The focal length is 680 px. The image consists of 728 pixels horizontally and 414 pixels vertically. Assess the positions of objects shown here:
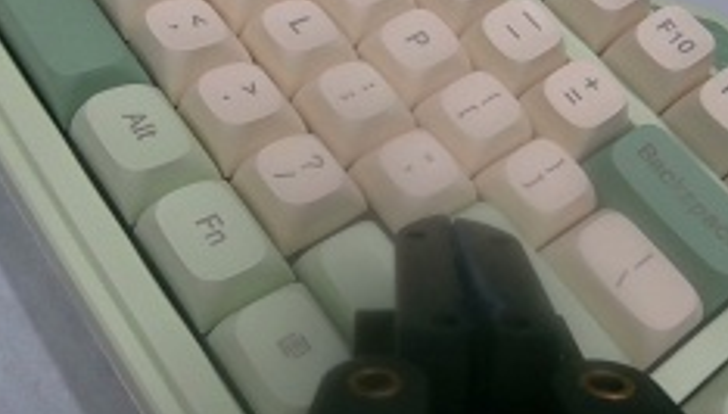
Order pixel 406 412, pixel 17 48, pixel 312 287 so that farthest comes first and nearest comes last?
pixel 17 48 → pixel 312 287 → pixel 406 412

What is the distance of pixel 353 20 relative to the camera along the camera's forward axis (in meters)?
0.14

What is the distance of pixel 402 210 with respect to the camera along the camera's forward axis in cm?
11.8

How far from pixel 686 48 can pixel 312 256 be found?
0.297 feet

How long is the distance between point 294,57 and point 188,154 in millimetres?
29

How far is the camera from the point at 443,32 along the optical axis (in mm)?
138

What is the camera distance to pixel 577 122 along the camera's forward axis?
129 mm

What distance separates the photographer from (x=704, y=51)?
0.14 meters

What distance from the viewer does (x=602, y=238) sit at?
117 mm

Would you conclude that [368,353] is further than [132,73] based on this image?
No

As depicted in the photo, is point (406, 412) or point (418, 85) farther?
point (418, 85)

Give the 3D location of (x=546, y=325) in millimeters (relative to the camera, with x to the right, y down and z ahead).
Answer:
(21, 14, 76)

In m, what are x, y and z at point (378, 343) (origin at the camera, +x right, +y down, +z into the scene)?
(0.002, 0.017, 0.083)

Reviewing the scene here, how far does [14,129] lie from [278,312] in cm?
6.0

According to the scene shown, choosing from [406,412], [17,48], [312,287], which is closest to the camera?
[406,412]

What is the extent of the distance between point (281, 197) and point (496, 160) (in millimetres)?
42

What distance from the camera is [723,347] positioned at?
0.12 metres

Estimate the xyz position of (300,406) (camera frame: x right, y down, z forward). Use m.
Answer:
(-0.009, 0.029, 0.095)

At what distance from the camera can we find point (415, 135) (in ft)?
0.41

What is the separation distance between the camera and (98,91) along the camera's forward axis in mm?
123

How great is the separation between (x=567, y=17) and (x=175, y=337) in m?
0.11

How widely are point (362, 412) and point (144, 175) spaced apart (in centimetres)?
6.4

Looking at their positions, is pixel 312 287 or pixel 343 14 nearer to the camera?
pixel 312 287
